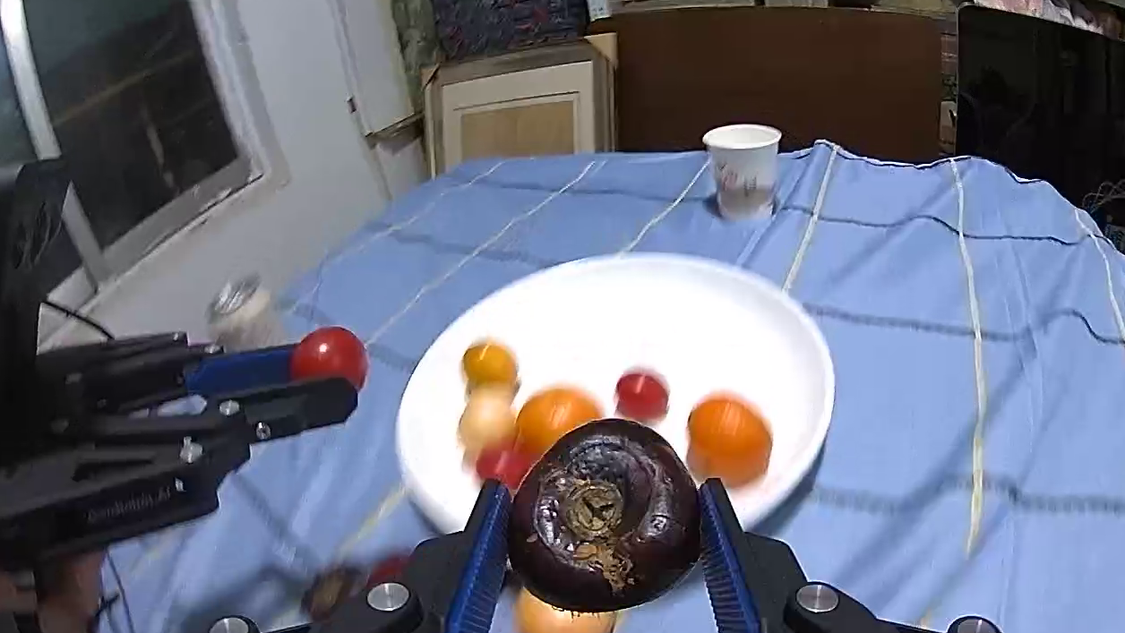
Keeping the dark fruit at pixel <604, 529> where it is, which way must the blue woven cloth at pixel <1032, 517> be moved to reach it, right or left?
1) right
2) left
2) left
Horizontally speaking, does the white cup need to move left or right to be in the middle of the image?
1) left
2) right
1) left
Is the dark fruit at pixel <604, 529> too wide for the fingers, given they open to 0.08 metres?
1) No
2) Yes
1) No
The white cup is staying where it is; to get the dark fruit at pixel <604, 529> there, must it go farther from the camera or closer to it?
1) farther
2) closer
1) farther
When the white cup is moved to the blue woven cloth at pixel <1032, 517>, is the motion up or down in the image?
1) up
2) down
2) down
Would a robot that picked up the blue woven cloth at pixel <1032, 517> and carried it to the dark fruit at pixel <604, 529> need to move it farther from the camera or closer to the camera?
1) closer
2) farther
1) closer
